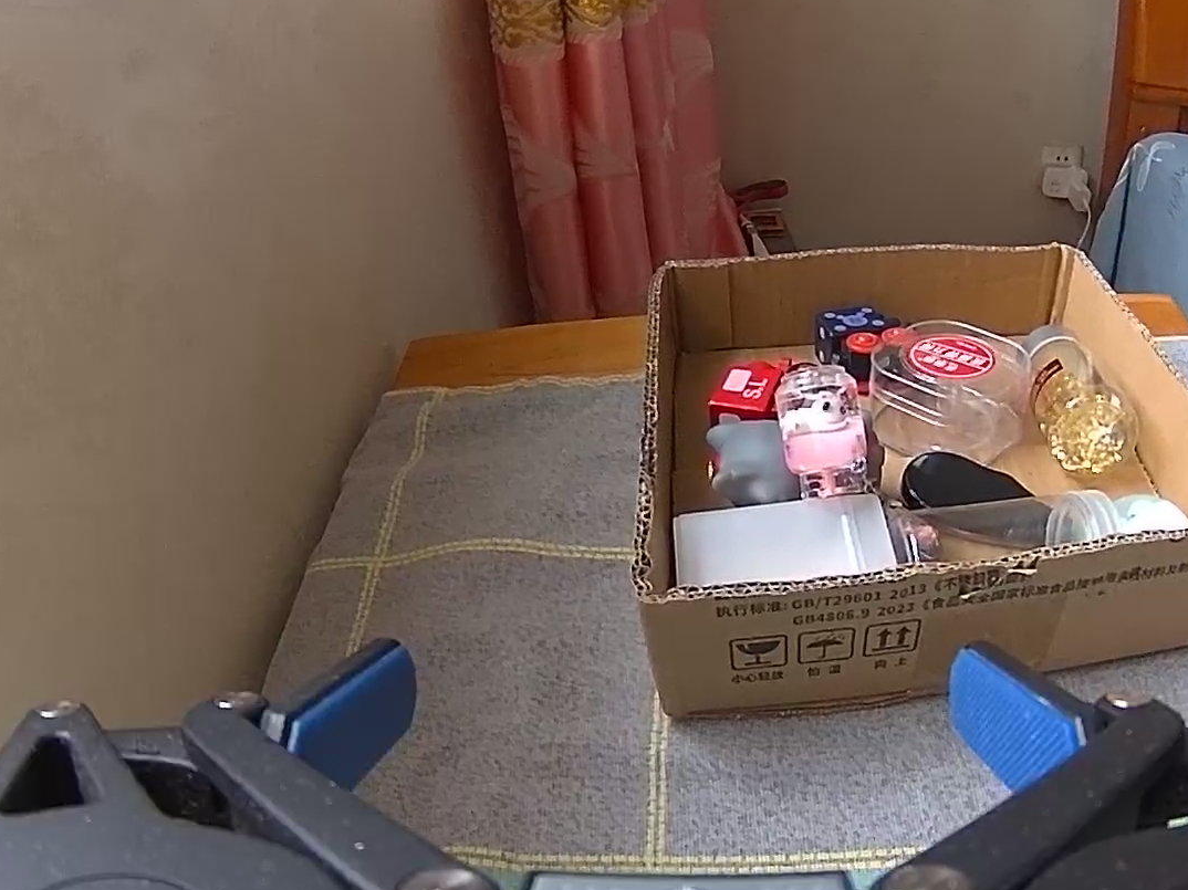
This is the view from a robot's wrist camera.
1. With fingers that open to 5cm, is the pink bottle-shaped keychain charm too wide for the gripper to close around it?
no
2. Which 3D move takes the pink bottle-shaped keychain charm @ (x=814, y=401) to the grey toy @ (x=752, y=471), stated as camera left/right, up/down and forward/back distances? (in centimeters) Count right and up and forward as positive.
[-2.3, -2.8, 1.5]
